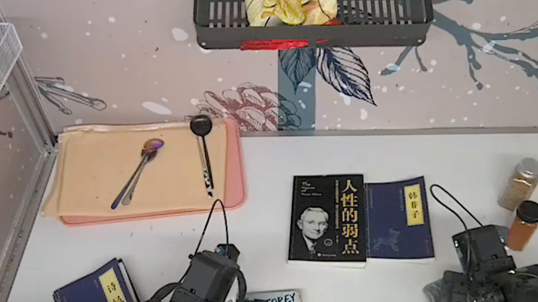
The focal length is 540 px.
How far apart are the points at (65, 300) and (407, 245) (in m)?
0.633
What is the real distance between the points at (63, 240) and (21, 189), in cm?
21.5
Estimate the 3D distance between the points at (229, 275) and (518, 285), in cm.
36.5
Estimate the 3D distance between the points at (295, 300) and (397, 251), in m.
0.231
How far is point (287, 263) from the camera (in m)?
1.018
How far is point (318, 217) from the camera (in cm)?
106.9
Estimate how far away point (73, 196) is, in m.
1.115
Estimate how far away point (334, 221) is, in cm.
105.4
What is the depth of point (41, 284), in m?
0.989
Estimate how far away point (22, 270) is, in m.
1.017
